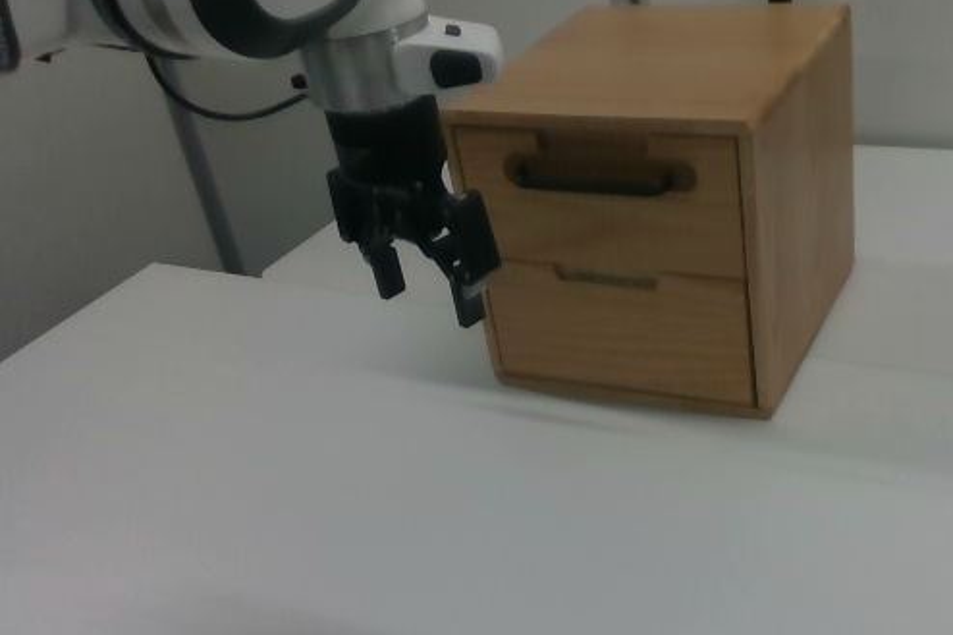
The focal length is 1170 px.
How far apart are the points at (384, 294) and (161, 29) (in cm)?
27.9
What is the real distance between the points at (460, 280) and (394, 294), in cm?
10.8
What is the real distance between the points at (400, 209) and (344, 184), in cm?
7.3
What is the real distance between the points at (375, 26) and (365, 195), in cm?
14.8
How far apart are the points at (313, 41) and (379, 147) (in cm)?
7.8
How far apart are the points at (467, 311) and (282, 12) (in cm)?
25.5
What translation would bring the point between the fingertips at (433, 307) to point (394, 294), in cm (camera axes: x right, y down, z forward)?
-3.4, -1.2, 2.5
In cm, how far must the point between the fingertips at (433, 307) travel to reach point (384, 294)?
4.5
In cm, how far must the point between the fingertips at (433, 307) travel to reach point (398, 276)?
4.6
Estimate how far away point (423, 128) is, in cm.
78.5
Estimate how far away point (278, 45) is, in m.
0.671
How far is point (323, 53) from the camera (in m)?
0.737
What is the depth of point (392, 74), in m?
0.748
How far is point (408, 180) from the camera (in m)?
0.791
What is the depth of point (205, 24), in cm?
64.4
